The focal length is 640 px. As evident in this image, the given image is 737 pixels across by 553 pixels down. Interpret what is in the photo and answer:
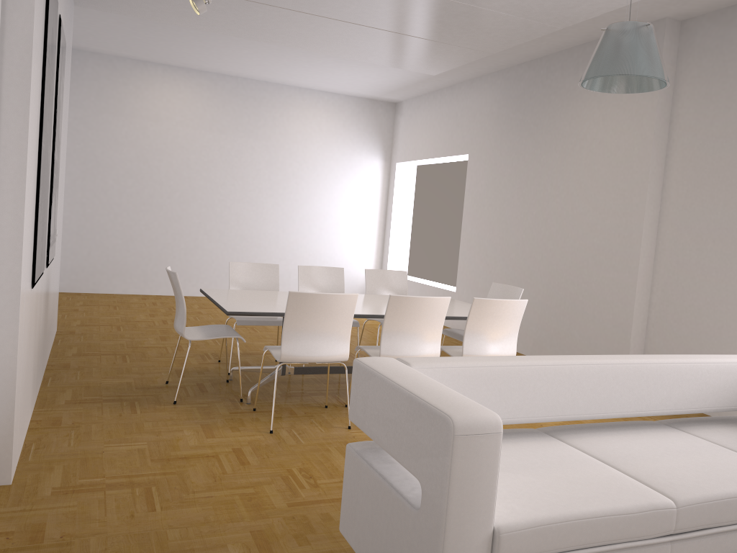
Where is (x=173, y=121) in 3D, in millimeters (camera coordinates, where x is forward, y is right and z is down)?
(9725, -2978, -2160)

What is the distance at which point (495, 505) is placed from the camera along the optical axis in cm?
194

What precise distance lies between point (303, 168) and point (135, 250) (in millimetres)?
2963

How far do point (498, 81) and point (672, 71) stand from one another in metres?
2.67

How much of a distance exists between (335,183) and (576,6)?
6049 millimetres

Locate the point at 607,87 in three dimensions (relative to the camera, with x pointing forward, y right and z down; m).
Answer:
(3.66, 1.37, -1.01)

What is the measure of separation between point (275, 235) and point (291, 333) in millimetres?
6557

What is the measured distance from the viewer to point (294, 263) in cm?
1069

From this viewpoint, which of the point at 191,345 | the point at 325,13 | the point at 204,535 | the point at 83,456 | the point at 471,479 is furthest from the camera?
the point at 191,345

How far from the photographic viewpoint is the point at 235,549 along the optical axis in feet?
8.70

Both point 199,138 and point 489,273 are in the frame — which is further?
point 199,138

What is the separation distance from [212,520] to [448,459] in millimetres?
1499

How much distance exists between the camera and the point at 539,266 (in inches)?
289

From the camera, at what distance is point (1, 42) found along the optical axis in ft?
9.46

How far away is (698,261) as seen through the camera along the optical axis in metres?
5.63

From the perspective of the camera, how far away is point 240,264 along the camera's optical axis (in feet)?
19.5

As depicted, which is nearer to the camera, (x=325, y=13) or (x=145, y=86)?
(x=325, y=13)

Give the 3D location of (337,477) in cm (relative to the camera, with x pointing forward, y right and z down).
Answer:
(348, -17, 117)

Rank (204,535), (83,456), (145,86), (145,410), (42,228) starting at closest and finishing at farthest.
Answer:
(204,535) → (83,456) → (42,228) → (145,410) → (145,86)

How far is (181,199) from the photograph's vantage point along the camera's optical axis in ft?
32.4

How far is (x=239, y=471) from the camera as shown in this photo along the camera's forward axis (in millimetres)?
3450

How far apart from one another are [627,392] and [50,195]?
3945 millimetres

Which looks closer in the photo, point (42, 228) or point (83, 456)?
point (83, 456)
